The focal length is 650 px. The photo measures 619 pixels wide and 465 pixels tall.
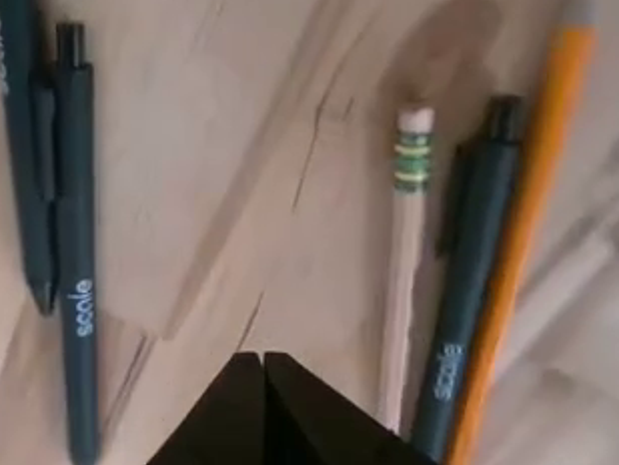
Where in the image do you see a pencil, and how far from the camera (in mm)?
[405,255], 178 mm

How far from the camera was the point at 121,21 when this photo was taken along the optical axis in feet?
0.479

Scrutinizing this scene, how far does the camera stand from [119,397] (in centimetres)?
19.8

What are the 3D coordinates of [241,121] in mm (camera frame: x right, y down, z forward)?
(-17, -27, 159)

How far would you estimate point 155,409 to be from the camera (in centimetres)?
20.1

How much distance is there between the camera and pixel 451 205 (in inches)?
6.74

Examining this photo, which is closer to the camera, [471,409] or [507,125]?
[507,125]

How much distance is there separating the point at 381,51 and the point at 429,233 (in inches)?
1.92

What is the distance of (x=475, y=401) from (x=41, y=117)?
142mm

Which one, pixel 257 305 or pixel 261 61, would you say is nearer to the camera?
pixel 261 61

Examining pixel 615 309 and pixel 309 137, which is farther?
pixel 615 309

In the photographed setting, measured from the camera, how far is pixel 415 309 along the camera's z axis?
0.613 feet

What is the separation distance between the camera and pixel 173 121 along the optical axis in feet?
0.517

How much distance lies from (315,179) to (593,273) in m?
0.079

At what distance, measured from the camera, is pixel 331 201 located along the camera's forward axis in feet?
0.558

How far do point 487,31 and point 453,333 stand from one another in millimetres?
77

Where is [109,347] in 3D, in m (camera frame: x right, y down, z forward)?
(-0.060, 0.035, 0.189)

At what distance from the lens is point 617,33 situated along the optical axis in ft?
0.509
